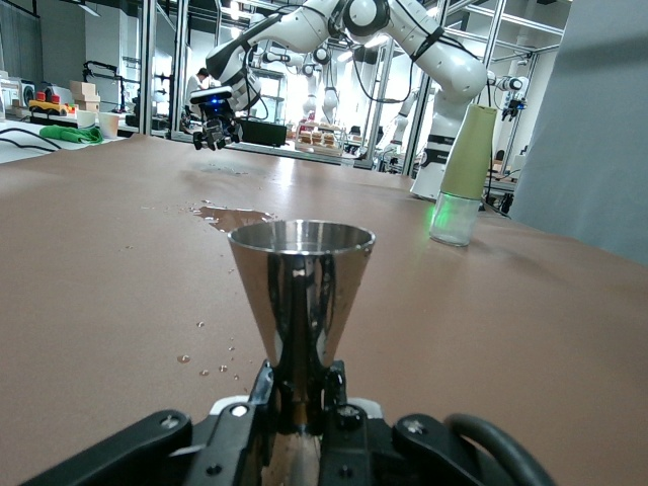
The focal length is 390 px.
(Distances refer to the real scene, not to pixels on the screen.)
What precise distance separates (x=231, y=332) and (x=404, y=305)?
18.0 cm

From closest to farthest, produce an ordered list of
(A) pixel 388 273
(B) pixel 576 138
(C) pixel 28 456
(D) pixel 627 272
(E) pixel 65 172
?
(C) pixel 28 456
(A) pixel 388 273
(D) pixel 627 272
(E) pixel 65 172
(B) pixel 576 138

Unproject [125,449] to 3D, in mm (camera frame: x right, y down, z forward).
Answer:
(-51, 51, 98)

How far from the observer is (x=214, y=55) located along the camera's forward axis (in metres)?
1.083

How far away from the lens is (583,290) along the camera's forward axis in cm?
54.2

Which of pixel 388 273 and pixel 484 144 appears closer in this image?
pixel 388 273

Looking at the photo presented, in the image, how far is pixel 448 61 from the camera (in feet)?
3.447

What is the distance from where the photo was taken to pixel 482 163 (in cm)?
63.9

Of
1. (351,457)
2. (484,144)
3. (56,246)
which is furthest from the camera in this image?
(484,144)

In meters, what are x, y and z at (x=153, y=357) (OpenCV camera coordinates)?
(-0.110, 0.070, 0.247)

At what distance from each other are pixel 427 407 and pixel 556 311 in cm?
28.5

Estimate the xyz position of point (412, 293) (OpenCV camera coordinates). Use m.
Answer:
(0.094, 0.050, 0.431)

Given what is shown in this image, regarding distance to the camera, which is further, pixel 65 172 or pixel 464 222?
pixel 65 172

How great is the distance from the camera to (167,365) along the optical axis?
9.56 inches

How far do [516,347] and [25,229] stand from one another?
1.680 ft

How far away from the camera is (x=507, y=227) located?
0.944 meters

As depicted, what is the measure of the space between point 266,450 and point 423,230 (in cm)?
66.5

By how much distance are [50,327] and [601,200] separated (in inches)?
71.14

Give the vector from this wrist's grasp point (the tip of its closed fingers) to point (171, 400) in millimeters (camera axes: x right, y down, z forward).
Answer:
(-75, 22, 50)

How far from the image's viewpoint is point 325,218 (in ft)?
2.338

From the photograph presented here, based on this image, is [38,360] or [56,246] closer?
[38,360]

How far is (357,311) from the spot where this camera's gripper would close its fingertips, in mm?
202

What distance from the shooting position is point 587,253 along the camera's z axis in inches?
30.99

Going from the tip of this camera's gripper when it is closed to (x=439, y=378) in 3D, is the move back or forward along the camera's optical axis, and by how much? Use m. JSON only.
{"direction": "forward", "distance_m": 0.115}

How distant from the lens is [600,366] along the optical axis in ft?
1.101

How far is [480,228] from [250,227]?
82.5 cm

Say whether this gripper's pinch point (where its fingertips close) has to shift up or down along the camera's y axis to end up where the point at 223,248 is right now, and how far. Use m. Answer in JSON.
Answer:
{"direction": "up", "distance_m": 0.061}
